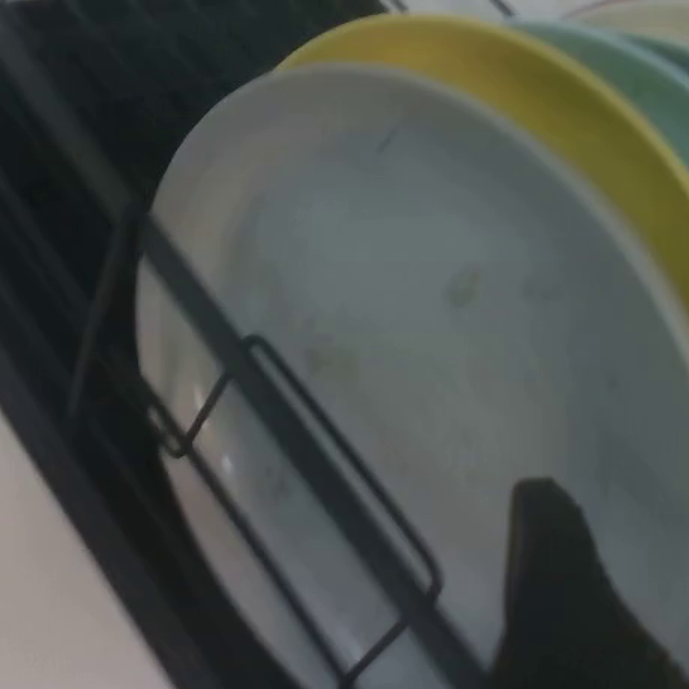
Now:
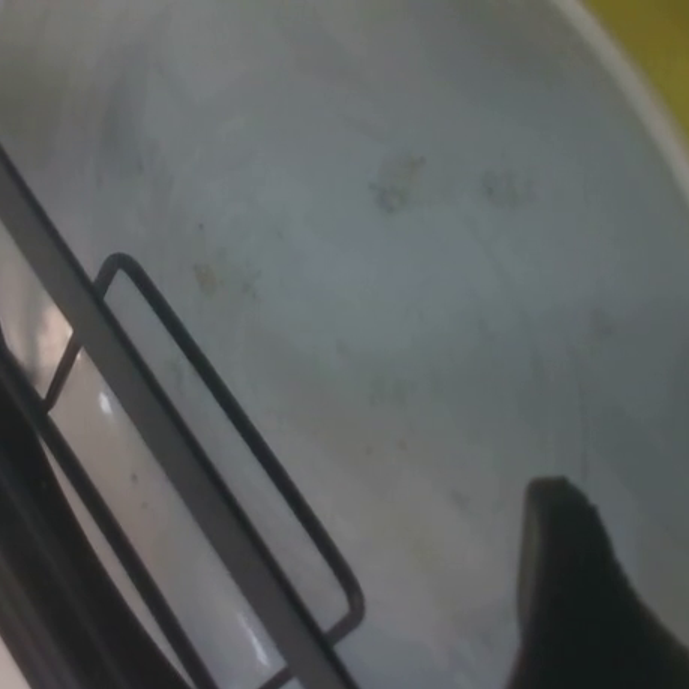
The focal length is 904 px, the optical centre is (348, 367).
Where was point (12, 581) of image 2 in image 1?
[156, 593]
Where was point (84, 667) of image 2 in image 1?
[218, 657]
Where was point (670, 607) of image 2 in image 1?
[662, 561]
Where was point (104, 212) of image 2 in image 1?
[230, 305]
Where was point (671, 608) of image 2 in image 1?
[663, 562]
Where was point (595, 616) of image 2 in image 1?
on the gripper
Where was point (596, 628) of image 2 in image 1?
on the gripper
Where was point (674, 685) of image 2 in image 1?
on the gripper
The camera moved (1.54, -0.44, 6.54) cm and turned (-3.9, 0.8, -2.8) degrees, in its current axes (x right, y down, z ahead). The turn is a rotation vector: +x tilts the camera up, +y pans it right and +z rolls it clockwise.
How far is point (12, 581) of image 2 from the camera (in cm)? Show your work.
Match in image 1: (156, 593)
Lens distortion: small
Without the rotation = (156, 593) rotated by (3.9, -0.8, 2.8) degrees = (136, 519)
Disparity in x = 136 - 12 = 124 px
Pixels from centre = 136 - 348 = -212 px
Depth = (focal length * move right - pixels from centre * move ahead) / disparity = (904 * 1.54 - (-212) * 6.54) / 124 = (1392.16 - (-1386.48)) / 124 = 2778.64 / 124 = 22.4 cm
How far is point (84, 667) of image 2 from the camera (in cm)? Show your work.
Match in image 1: (218, 657)
Lens distortion: small
Without the rotation = (218, 657) rotated by (3.9, -0.8, 2.8) degrees = (195, 584)
Disparity in x = 195 - 84 = 111 px
Pixels from centre = 195 - 348 = -153 px
Depth = (focal length * move right - pixels from centre * move ahead) / disparity = (904 * 1.54 - (-153) * 6.54) / 111 = (1392.16 - (-1000.62)) / 111 = 2392.78 / 111 = 21.6 cm
